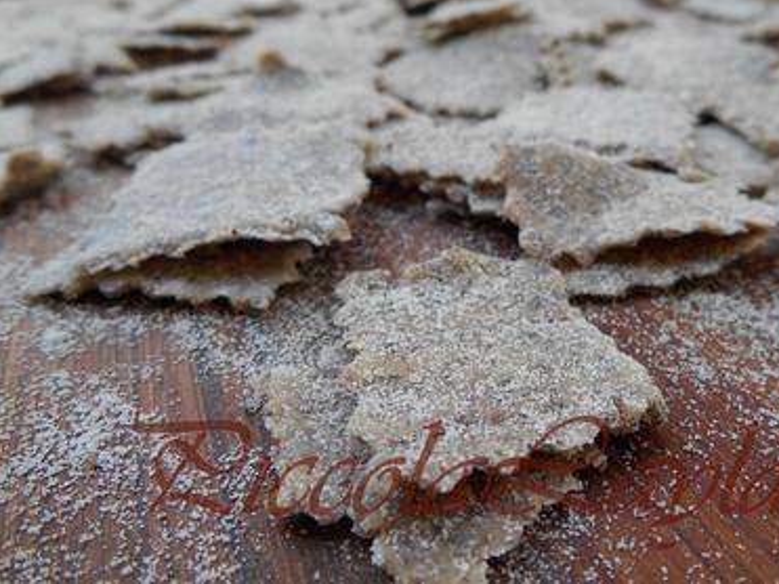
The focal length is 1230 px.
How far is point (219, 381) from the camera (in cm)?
17.0
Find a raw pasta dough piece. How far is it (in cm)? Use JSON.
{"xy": [219, 211], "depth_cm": 18.6}
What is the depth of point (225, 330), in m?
0.177
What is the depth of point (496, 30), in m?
0.259
